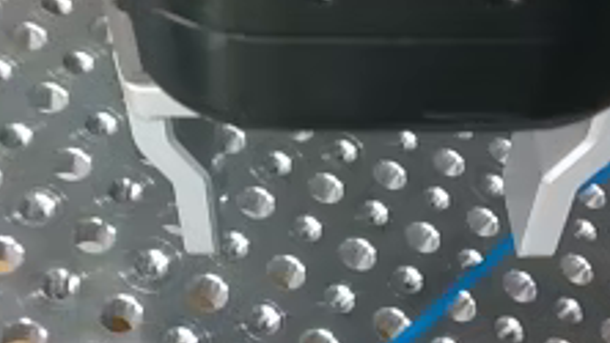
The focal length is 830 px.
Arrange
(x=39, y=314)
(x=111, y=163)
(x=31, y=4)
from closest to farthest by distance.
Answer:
(x=39, y=314), (x=111, y=163), (x=31, y=4)

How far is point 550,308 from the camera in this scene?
0.214 m

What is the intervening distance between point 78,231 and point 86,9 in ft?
0.224

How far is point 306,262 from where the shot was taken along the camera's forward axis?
19.9cm

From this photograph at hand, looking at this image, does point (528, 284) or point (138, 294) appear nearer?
point (138, 294)

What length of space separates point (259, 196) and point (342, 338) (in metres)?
0.041

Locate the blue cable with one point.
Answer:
(405, 333)

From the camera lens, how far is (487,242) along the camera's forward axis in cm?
22.0

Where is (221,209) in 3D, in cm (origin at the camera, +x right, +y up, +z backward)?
(-2.0, -0.9, -20.1)

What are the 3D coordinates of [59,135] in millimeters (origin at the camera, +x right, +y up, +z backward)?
(-58, 8, -199)

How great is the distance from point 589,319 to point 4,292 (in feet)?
0.469

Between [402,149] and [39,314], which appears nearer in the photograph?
[39,314]

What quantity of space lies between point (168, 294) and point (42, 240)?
0.030 m

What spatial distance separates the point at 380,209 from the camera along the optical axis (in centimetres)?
21.6

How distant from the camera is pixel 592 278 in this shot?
0.735 feet

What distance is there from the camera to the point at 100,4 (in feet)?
0.742

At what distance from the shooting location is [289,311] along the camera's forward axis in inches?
7.51

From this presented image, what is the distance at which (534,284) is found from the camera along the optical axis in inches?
8.54
